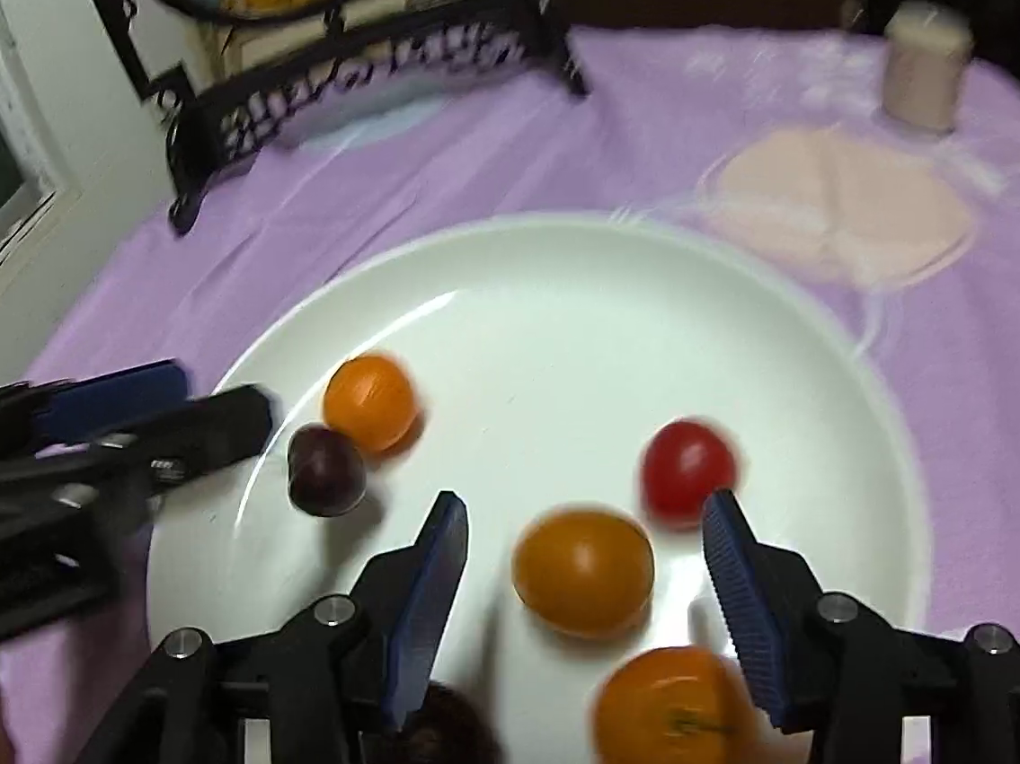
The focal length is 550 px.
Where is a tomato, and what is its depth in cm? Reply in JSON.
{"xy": [687, 465], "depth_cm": 15.1}
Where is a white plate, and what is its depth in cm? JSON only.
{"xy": [562, 279], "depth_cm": 22.9}
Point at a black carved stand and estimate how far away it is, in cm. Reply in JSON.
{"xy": [328, 73], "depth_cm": 40.2}
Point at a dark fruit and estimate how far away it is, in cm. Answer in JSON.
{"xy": [436, 761], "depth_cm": 10.9}
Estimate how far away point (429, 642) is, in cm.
8.5
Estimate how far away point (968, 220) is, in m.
0.249
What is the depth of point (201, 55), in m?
1.021
